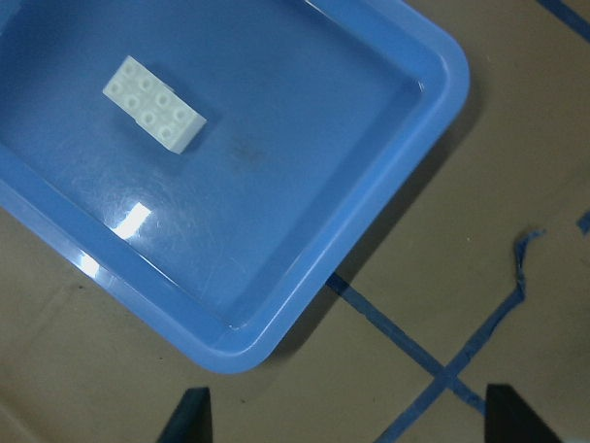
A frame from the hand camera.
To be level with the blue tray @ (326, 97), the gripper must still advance 16.5 cm.
